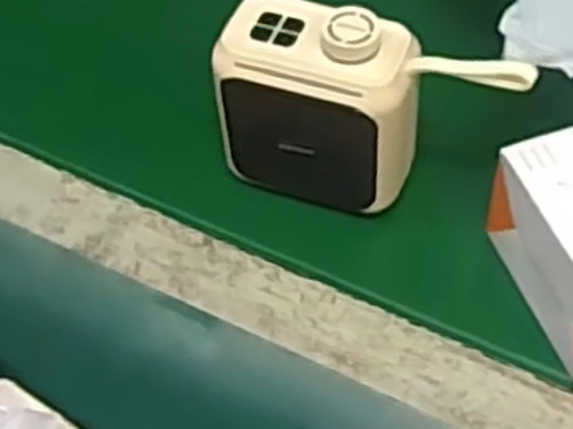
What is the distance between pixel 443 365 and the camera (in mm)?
410

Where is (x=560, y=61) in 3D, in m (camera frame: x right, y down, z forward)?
(0.110, -0.061, 0.366)

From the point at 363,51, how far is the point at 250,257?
113 millimetres

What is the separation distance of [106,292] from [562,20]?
9.06 inches

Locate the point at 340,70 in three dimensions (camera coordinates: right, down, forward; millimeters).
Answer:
(23, -62, 402)

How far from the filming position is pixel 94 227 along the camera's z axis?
18.23 inches

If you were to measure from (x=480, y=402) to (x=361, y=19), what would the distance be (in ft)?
0.561

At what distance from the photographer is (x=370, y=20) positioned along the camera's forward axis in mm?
402

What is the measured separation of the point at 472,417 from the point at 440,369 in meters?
0.025

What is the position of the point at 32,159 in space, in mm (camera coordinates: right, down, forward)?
(-125, -28, 488)

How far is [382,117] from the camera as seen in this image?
0.407m

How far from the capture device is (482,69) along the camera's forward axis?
15.13 inches

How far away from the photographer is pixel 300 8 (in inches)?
16.68

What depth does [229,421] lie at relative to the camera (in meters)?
0.395

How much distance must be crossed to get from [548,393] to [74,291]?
0.693 ft

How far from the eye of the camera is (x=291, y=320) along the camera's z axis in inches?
16.86

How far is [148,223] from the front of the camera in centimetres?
46.1
